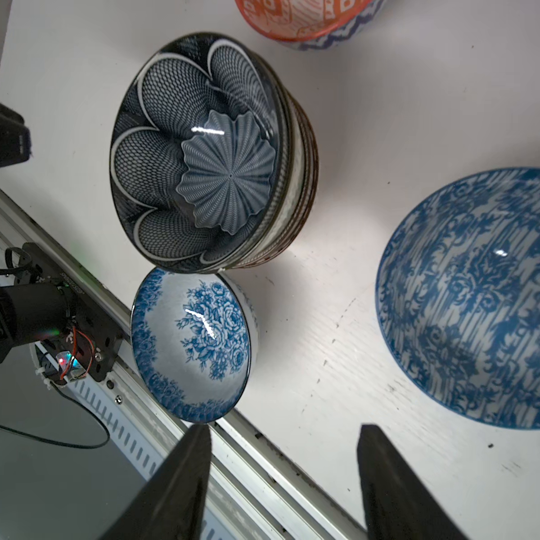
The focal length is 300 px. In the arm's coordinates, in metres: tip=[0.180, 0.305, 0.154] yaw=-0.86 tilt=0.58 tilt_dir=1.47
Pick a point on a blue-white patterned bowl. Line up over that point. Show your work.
Blue-white patterned bowl: at (528, 284)
Where the gripper would land: (359, 330)
Error right in the image ≈ 0.098 m
Error up in the image ≈ 0.039 m
Image right, in the arm's axes = (cos(yaw), sin(yaw)) = (cos(-0.86), sin(-0.86)) = (0.652, -0.758)
Image up, in the arm's axes = (-sin(yaw), cos(yaw)) = (0.758, 0.652)
Move = error right * image right + error up * image up = 0.098 * (0.652, -0.758) + 0.039 * (0.758, 0.652) = (0.093, -0.049) m
New position = tip + move = (0.180, 0.305) + (0.093, -0.049) = (0.273, 0.256) m
Distance to move = sqrt(0.093^2 + (-0.049)^2) = 0.105 m
Lined up before moving (within 0.02 m)? 0.105 >= 0.02, so no
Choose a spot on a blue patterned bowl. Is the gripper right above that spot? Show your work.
Blue patterned bowl: at (210, 162)
Where the gripper would land: (359, 330)
Error right in the image ≈ -0.088 m
Error up in the image ≈ 0.111 m
Image right, in the arm's axes = (cos(yaw), sin(yaw)) = (cos(-0.86), sin(-0.86)) = (0.652, -0.758)
Image up, in the arm's axes = (-sin(yaw), cos(yaw)) = (0.758, 0.652)
Move = error right * image right + error up * image up = -0.088 * (0.652, -0.758) + 0.111 * (0.758, 0.652) = (0.027, 0.139) m
New position = tip + move = (0.180, 0.305) + (0.027, 0.139) = (0.207, 0.444) m
Distance to move = sqrt(0.027^2 + 0.139^2) = 0.142 m
Lined up (within 0.02 m)? 0.142 >= 0.02, so no
